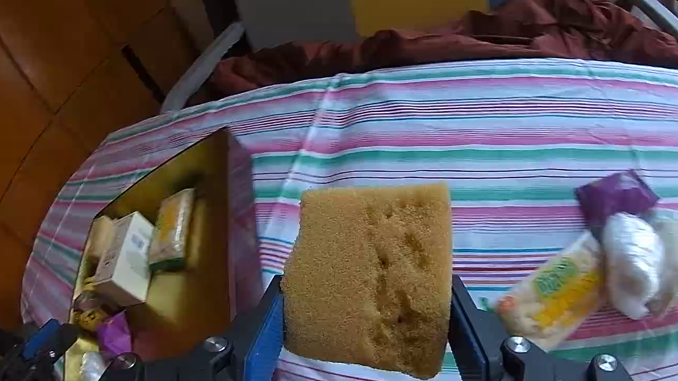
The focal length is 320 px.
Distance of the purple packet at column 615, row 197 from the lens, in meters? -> 0.186
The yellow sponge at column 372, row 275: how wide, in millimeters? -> 59
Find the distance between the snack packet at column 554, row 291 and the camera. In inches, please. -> 6.9
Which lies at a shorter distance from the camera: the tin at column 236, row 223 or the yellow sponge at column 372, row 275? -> yellow sponge
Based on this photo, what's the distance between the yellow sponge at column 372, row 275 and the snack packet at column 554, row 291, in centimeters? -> 14.4
